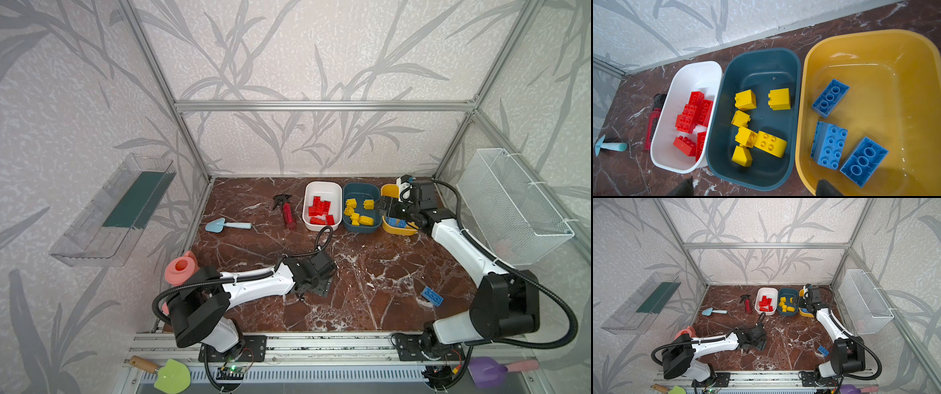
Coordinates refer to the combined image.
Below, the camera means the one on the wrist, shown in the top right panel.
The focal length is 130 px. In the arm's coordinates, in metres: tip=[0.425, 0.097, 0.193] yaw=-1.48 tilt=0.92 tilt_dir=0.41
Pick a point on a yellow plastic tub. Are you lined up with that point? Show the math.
Yellow plastic tub: pixel (904, 58)
Going straight down, the gripper lands at: (781, 175)
Error right in the picture ≈ 0.204 m
Error up in the picture ≈ 0.159 m
Picture right, in the arm's axes = (cos(yaw), sin(yaw)) = (cos(-1.48), sin(-1.48)) = (0.091, -0.996)
Picture up, in the arm's axes = (-sin(yaw), cos(yaw)) = (0.996, 0.091)
Move = error right × picture right + error up × picture up = 0.204 × (0.091, -0.996) + 0.159 × (0.996, 0.091) = (0.177, -0.189) m
Goal = tip + move = (0.425, 0.097) + (0.177, -0.189) = (0.602, -0.092) m
Distance to move = √(0.177² + (-0.189)²) = 0.259 m
Lined up (within 0.02 m)? 0.259 ≥ 0.02, so no
